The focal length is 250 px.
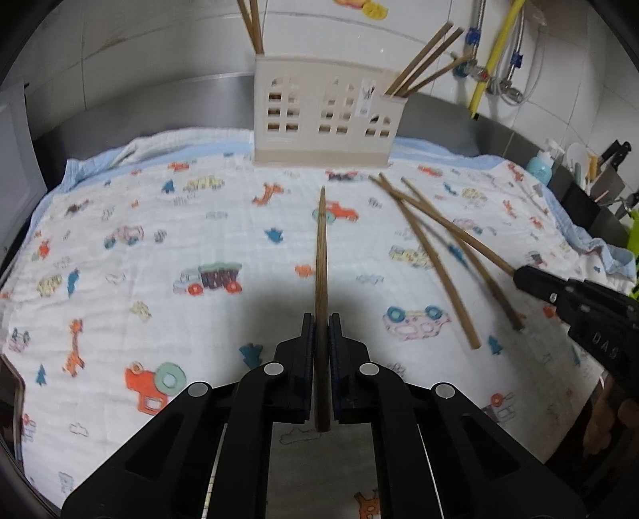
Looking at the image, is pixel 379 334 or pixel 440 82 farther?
pixel 440 82

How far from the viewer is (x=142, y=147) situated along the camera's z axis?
0.28m

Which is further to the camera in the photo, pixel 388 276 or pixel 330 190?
pixel 330 190

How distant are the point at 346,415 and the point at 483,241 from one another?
10.40 inches

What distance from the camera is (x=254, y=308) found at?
0.519 ft

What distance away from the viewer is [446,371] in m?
0.14

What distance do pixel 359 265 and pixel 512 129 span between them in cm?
67.8

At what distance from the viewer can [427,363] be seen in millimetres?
144

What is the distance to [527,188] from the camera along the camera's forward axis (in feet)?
1.28

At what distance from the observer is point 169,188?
9.45 inches

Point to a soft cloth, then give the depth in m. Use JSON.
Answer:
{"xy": [120, 280], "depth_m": 0.151}

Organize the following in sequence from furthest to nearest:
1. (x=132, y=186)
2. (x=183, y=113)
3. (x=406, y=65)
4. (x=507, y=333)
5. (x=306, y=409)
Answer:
1. (x=406, y=65)
2. (x=183, y=113)
3. (x=132, y=186)
4. (x=507, y=333)
5. (x=306, y=409)

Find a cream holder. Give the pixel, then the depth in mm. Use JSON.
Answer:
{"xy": [327, 116], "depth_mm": 256}

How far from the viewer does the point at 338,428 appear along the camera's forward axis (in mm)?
112

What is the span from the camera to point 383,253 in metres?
0.21

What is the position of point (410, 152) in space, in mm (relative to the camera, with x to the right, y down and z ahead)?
(160, -191, 397)

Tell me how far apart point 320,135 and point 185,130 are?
211 mm

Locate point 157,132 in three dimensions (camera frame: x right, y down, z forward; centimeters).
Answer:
(-26.4, -20.2, 29.0)

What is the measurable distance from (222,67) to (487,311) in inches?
18.34
